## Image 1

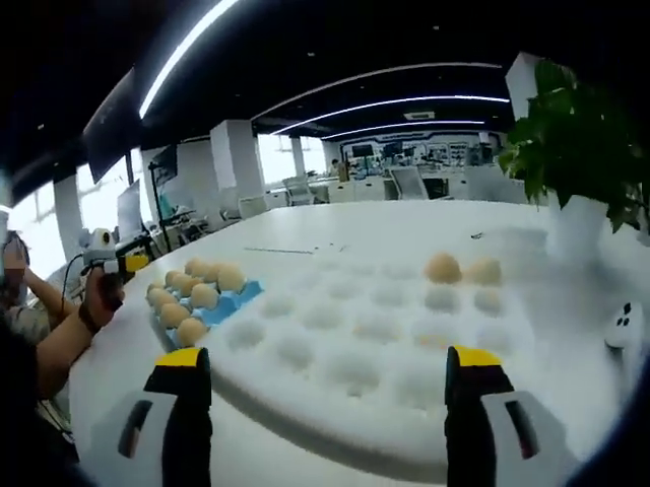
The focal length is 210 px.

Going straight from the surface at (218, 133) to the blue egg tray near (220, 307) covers 4.60 metres.
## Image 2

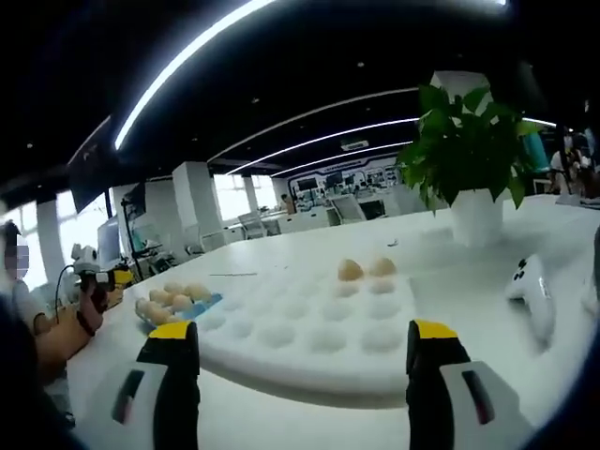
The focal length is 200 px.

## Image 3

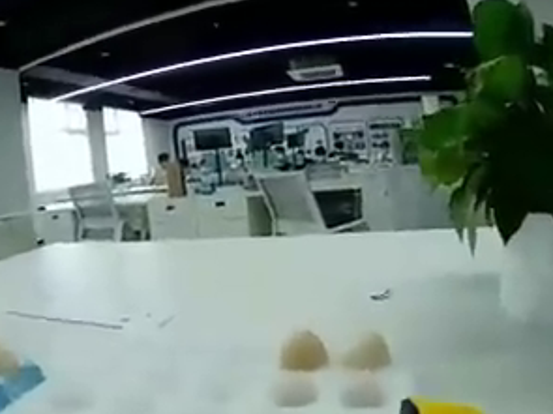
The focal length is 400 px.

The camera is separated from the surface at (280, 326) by 0.47 metres.
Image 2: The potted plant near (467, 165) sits 0.25 metres from the camera.
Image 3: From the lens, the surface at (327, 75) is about 4.86 metres away.
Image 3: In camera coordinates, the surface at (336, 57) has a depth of 4.85 metres.
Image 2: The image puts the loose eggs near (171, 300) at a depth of 0.30 metres.
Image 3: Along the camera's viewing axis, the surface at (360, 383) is 0.28 metres out.
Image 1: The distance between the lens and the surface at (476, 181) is 1.60 metres.
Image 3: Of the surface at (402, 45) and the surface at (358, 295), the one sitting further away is the surface at (402, 45).
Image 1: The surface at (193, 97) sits 2.18 metres from the camera.
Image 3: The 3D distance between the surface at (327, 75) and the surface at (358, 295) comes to 4.69 metres.
